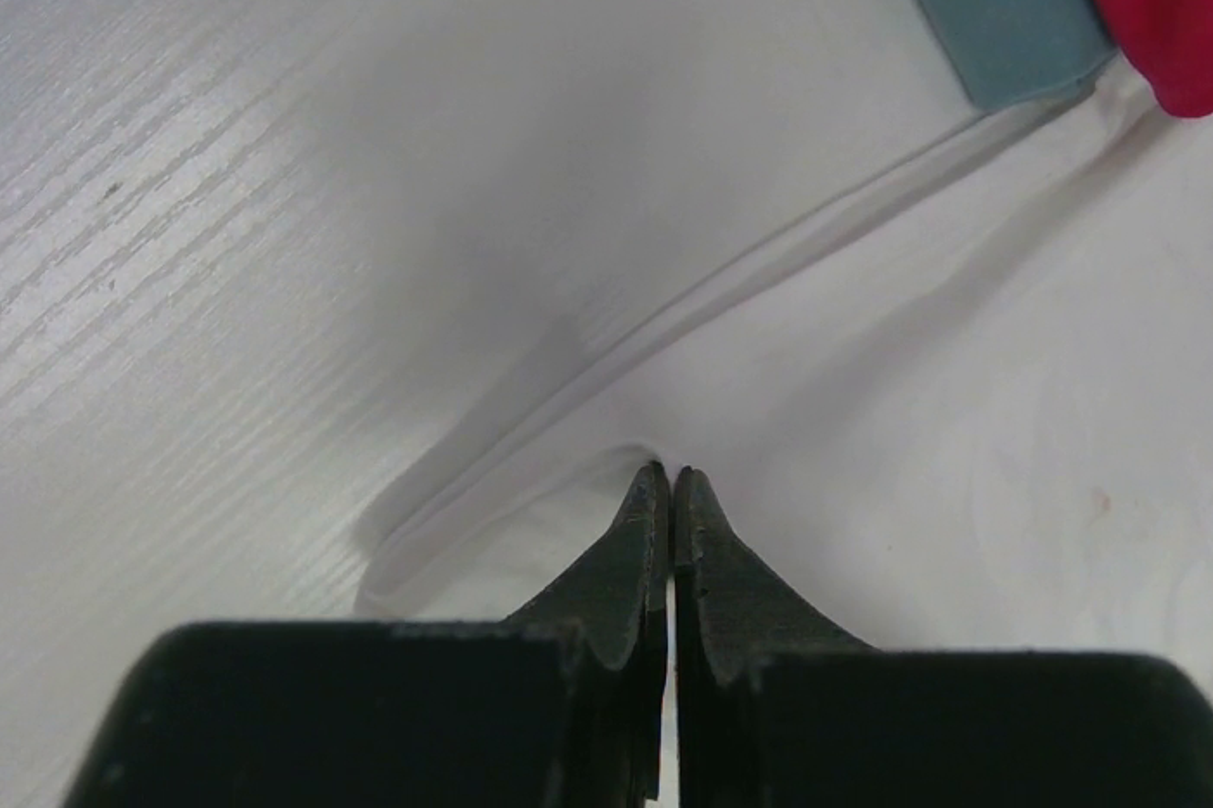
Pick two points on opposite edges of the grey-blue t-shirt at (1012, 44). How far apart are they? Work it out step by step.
True size ≈ 4.0 cm
Edges: (938, 44), (1111, 44)
Size in the image = 1111 − 938 = 173 px
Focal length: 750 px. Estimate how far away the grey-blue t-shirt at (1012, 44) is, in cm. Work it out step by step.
Depth = focal length × true size ÷ size in the image = 750 × 4.0 ÷ 173 = 17.3 cm
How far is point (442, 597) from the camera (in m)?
0.188
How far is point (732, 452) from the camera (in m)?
0.208
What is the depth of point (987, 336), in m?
0.232
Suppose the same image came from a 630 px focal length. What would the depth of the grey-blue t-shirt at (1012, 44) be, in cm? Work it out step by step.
Depth = focal length × true size ÷ size in the image = 630 × 4.0 ÷ 173 = 14.6 cm
